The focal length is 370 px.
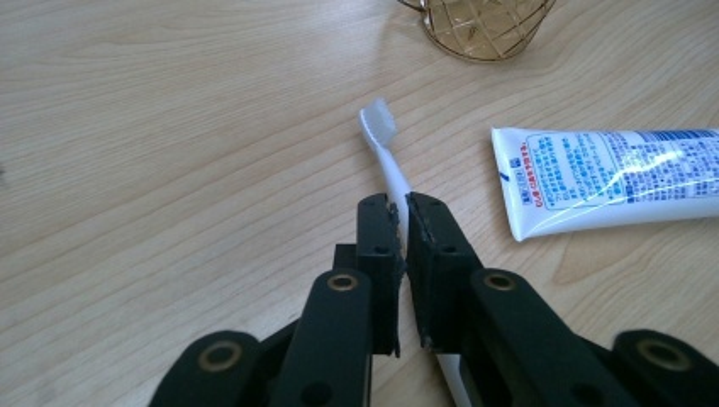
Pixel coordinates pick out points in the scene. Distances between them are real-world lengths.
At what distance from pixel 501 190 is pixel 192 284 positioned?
0.145 m

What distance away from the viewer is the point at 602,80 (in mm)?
222

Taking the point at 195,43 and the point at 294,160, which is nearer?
the point at 294,160

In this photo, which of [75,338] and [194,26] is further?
[194,26]

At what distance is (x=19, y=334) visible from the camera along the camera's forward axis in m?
0.134

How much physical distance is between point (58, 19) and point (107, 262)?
159 mm

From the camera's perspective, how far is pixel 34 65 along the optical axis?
192mm

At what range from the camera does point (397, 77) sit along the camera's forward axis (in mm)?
210

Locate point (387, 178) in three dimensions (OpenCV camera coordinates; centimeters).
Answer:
(1.2, -1.1, 16.7)

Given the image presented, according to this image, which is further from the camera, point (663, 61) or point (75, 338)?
point (663, 61)

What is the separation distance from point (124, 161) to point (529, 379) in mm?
184

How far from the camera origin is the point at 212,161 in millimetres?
174

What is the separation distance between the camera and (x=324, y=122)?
0.190 meters

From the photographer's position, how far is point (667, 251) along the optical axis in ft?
0.558

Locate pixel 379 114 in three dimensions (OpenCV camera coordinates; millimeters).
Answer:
(9, -43, 176)

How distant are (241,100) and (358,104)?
62mm

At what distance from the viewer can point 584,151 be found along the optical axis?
0.168 meters

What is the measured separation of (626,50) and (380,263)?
10.23 inches

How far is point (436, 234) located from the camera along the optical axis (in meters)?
0.083

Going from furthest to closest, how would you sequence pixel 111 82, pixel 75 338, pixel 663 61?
1. pixel 663 61
2. pixel 111 82
3. pixel 75 338

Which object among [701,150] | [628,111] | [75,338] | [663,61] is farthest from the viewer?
[663,61]

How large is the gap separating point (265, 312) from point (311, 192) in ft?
0.186

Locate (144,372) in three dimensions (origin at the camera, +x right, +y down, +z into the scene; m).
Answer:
(-0.078, 0.061, 0.132)
